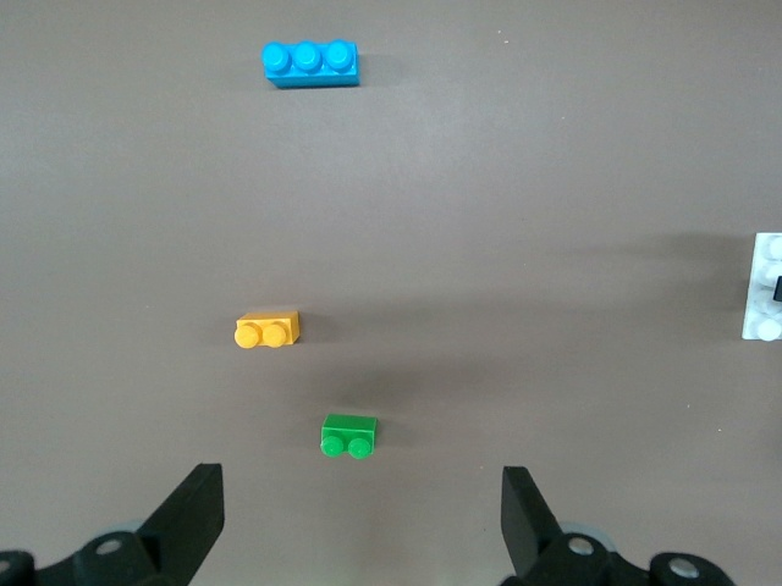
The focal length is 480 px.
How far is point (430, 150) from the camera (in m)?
0.530
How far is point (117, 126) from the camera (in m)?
0.530
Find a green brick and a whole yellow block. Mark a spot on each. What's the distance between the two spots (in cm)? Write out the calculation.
Green brick: at (348, 434), depth ≈ 56.3 cm
Whole yellow block: at (273, 330), depth ≈ 52.1 cm
Offset in the image plane ≈ 14.9 cm
Depth offset = 56.3 - 52.1 = 4.2 cm
Straight-line distance = sqrt(offset in the image plane^2 + depth offset^2) = sqrt(14.9^2 + 4.2^2) = 15.5 cm
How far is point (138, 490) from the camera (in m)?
0.623
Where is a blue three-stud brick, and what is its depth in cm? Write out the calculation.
Location: (308, 64)
Edge pixels: (264, 65), (358, 62)
Size in the image = sqrt((358 - 264)^2 + (65 - 62)^2) = 94 px
Physical size ≈ 9.5 cm
Distance = focal length * physical size / size in the image = 480 * 9.5 / 94 = 48.5 cm
